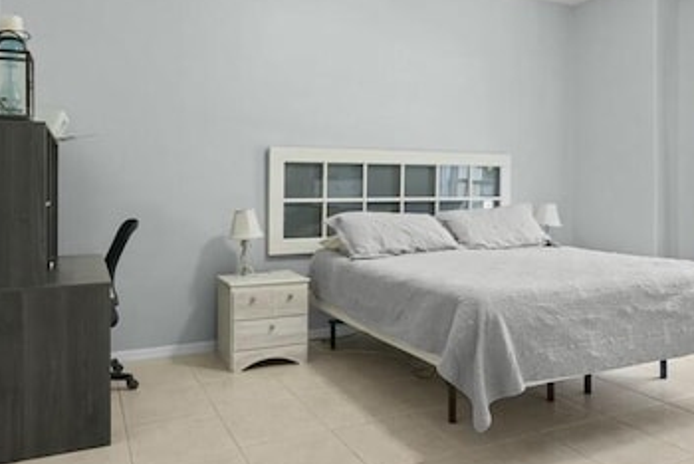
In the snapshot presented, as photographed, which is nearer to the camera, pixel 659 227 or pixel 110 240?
pixel 110 240

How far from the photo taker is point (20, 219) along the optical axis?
2.43 meters

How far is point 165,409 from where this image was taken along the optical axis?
3.03 meters

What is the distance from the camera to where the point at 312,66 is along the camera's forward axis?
4.26 m

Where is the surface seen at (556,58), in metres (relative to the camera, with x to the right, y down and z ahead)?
(1.98, -1.66, 5.42)

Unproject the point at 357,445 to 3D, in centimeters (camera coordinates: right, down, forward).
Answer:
(4, 94, 266)

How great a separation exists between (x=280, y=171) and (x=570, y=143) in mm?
3003

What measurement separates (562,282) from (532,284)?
163 mm

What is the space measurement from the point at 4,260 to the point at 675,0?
527 centimetres

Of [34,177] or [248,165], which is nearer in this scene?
[34,177]

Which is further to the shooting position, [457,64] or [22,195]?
[457,64]

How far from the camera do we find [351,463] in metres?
2.49

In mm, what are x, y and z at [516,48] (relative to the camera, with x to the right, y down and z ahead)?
(1541, -1683, 5190)

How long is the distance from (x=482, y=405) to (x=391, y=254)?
1.59 meters

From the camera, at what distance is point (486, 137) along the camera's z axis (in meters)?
5.09

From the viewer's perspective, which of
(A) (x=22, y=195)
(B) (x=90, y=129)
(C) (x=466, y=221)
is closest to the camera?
(A) (x=22, y=195)

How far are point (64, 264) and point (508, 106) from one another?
388cm

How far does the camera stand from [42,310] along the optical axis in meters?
2.47

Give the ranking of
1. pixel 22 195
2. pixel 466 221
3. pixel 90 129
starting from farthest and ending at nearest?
1. pixel 466 221
2. pixel 90 129
3. pixel 22 195

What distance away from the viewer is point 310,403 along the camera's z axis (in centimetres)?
314

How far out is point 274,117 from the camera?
416 centimetres

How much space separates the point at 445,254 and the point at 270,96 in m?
1.68

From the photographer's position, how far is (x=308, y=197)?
4314mm
